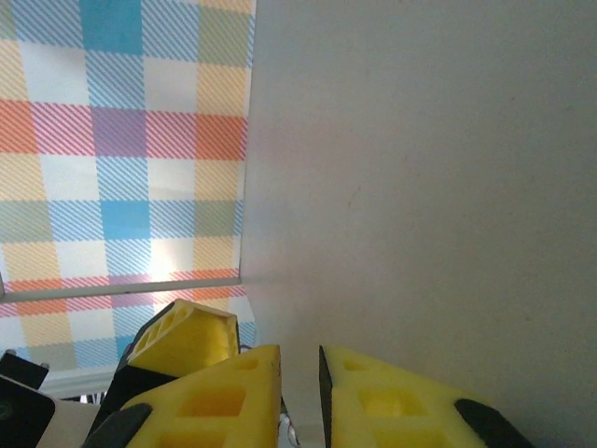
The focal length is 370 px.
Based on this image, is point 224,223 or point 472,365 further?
point 224,223

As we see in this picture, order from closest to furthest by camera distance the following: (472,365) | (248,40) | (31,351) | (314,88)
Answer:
(472,365) < (314,88) < (248,40) < (31,351)

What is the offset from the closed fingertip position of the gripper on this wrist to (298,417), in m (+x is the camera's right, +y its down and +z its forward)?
(0.001, 0.054, 0.077)

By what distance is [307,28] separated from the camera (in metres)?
0.152

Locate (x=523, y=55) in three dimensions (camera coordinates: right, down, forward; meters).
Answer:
(0.037, -0.027, 0.058)

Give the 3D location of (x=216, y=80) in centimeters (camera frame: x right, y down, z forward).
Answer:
(-13.9, -26.0, 65.7)

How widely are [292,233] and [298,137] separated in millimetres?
45

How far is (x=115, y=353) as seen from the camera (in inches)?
33.46

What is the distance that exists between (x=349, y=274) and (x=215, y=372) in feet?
0.191

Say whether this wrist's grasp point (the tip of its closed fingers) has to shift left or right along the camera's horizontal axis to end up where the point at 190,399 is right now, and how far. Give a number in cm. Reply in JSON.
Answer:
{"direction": "left", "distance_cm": 2.1}

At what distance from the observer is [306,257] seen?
0.516 ft

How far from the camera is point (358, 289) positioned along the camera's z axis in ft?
0.373

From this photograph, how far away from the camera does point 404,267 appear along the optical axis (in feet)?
0.298

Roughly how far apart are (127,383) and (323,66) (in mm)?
185

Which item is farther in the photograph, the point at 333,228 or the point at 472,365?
the point at 333,228

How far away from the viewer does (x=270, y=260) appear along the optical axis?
0.707ft

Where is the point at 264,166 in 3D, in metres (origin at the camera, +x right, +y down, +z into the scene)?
(-0.018, -0.036, 0.224)

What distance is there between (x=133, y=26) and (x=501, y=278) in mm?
677

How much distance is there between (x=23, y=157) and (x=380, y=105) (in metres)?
0.706

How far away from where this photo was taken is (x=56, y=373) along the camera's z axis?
32.41 inches

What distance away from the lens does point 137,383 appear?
0.196 m

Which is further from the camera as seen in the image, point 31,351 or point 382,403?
point 31,351

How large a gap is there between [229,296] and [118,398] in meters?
0.704

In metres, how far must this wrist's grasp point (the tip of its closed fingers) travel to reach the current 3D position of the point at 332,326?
0.042

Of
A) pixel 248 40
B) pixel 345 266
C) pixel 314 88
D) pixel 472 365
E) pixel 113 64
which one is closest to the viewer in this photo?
pixel 472 365

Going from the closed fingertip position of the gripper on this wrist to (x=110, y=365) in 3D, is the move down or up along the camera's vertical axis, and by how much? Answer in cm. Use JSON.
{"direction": "down", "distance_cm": 29.7}

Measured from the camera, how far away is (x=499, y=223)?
0.064m
